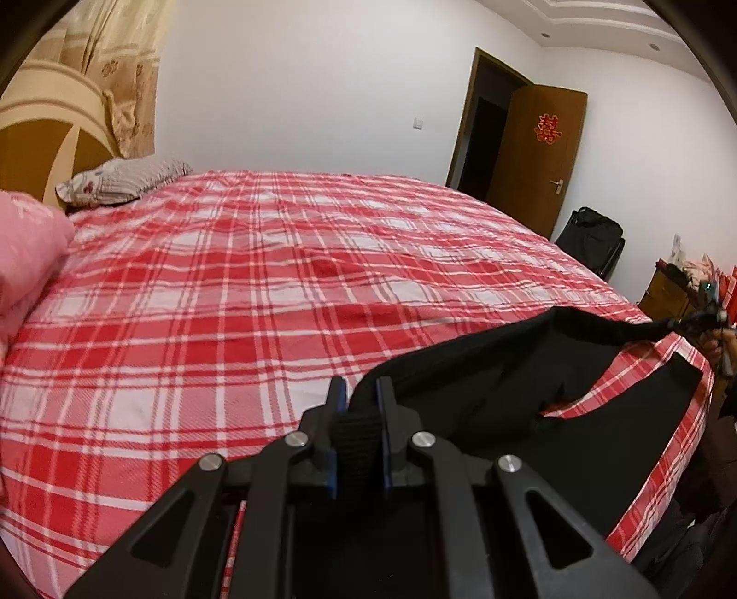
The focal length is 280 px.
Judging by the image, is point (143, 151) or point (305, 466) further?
point (143, 151)

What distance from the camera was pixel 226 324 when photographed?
27.1 centimetres

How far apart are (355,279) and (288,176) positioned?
2.907 feet

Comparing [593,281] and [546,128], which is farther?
[546,128]

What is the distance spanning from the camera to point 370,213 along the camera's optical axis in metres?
0.717

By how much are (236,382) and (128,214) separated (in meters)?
0.607

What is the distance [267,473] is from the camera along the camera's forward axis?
0.203 ft

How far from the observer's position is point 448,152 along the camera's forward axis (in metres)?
2.220

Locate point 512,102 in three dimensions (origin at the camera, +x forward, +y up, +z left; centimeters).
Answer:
(212.9, 238.0, -171.8)

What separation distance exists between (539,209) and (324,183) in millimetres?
2370

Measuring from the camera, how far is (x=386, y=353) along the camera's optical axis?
0.282 m

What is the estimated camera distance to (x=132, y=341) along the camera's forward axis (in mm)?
217

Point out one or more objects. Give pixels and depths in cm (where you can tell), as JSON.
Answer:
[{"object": "plaid bed", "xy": [231, 277], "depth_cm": 34.5}, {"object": "black pants", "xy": [507, 369]}]

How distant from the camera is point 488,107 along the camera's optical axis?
3.216 metres

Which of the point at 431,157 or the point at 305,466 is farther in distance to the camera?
the point at 431,157

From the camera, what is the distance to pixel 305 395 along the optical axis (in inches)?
8.79

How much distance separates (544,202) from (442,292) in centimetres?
267.4

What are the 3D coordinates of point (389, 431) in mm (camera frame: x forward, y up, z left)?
(84, -37, -9)
